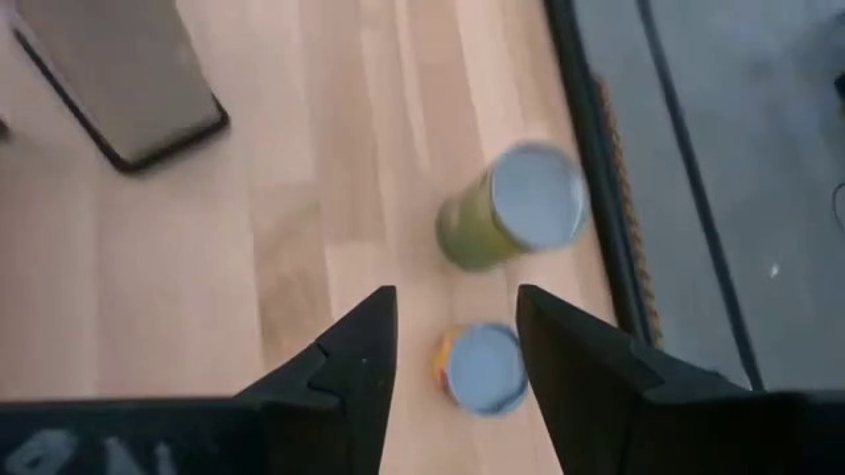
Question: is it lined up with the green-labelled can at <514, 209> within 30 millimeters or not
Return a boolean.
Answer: false

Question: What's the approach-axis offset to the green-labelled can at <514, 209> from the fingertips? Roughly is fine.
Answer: Still 149 millimeters.

